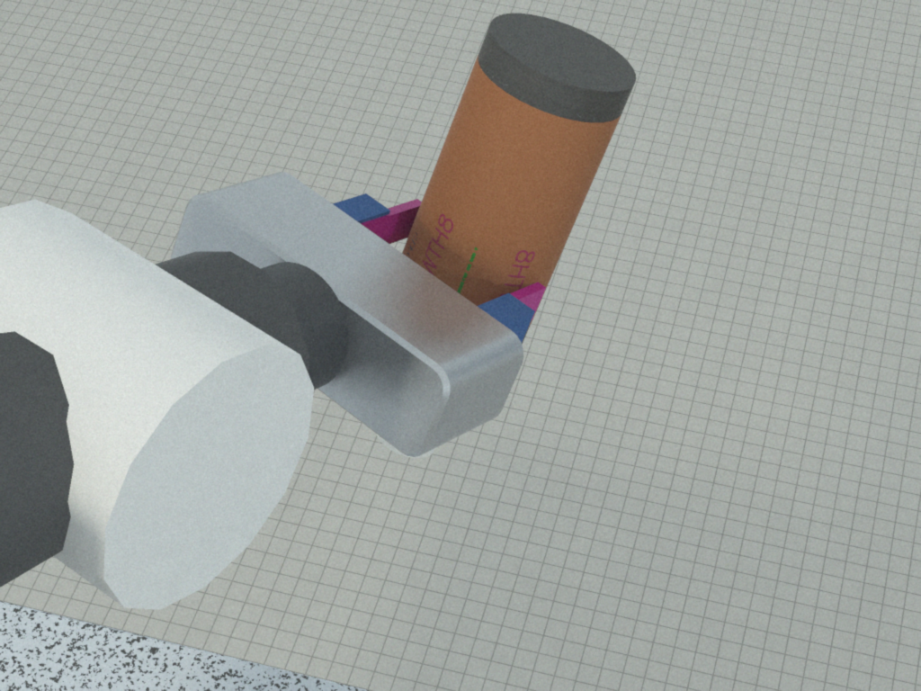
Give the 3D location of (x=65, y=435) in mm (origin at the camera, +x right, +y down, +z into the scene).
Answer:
(-127, 29, 619)

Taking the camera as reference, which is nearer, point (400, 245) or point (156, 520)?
point (156, 520)

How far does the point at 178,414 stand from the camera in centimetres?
61.7

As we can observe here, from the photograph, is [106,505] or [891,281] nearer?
[106,505]

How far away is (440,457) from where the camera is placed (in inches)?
89.83

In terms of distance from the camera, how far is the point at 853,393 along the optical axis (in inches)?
92.57

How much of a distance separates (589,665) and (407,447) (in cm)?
138.1

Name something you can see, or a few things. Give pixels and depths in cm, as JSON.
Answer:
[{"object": "bottle", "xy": [518, 157], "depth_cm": 80.6}]

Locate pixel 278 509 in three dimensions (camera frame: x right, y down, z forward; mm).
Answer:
(-211, 190, 2229)

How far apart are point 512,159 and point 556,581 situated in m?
1.401

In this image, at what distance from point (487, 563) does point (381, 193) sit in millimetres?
621

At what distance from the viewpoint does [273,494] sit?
2.285 feet

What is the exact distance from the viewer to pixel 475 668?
2.086m

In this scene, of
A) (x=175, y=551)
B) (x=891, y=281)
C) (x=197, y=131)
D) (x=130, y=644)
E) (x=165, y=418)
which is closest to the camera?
(x=165, y=418)

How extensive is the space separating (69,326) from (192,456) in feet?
0.193

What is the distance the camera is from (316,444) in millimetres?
2295

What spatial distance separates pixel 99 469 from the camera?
61.5 cm

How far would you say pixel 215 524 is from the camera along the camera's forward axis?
0.672 metres
